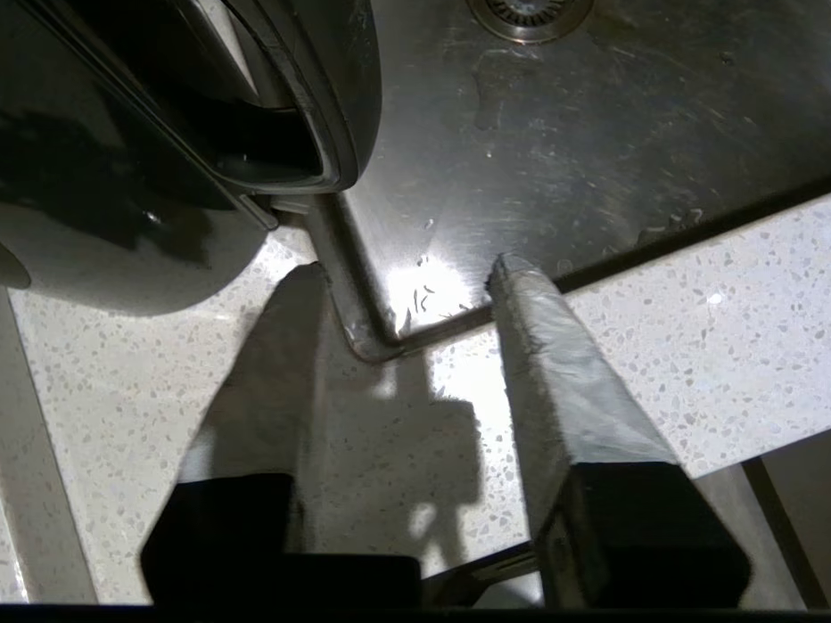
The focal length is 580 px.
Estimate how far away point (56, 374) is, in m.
0.295
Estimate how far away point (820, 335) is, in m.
0.268
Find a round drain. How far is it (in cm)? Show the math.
Location: (529, 11)
Edges: (473, 12), (588, 12)
Apparent size = 588 − 473 = 115 px
Actual size ≈ 10.6 cm
Depth = focal length × actual size ÷ apparent size = 580 × 10.6 ÷ 115 = 53.5 cm
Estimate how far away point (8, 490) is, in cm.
24.9
